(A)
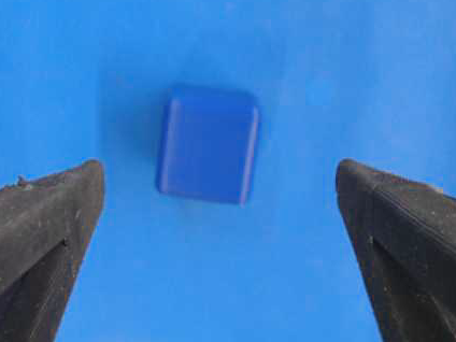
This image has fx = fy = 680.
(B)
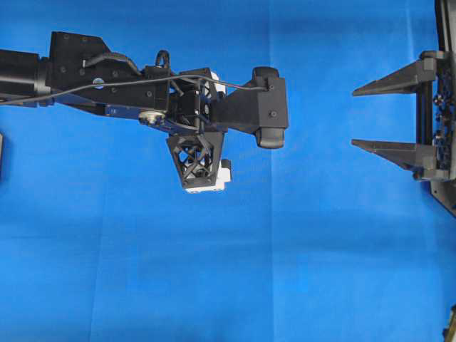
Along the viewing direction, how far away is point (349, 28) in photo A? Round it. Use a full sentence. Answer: From the lens, point (349, 28) in photo A is about 30 cm away.
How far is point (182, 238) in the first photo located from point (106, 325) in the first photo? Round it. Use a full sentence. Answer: The segment joining point (182, 238) in the first photo and point (106, 325) in the first photo has a length of 6 cm.
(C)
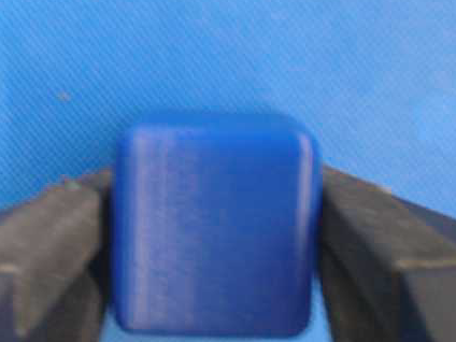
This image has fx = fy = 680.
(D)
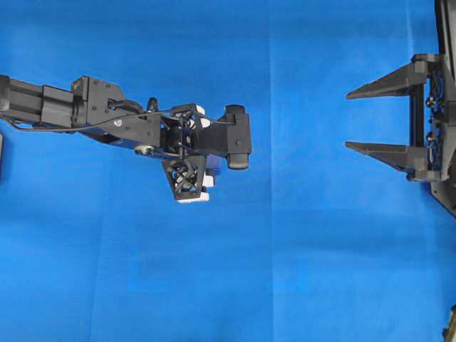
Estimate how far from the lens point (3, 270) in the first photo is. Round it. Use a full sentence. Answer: Looking through the camera, point (3, 270) in the first photo is about 11 cm away.
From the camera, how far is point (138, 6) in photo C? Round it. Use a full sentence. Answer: The distance between the lens and point (138, 6) in photo C is 15 cm.
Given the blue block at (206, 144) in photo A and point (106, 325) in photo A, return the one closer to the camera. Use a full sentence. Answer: Between the blue block at (206, 144) in photo A and point (106, 325) in photo A, the lens is nearest to the blue block at (206, 144) in photo A.
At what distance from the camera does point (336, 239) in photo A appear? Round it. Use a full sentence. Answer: Point (336, 239) in photo A has a depth from the camera of 33 cm.
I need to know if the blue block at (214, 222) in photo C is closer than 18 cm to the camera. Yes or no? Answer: yes
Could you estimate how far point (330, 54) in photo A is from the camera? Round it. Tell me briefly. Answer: The depth of point (330, 54) in photo A is 30 cm.
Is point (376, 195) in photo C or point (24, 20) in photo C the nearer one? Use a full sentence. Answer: Between point (376, 195) in photo C and point (24, 20) in photo C, the lens is nearest to point (376, 195) in photo C.
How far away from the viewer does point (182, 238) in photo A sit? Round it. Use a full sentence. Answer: The range from the camera to point (182, 238) in photo A is 32 cm.
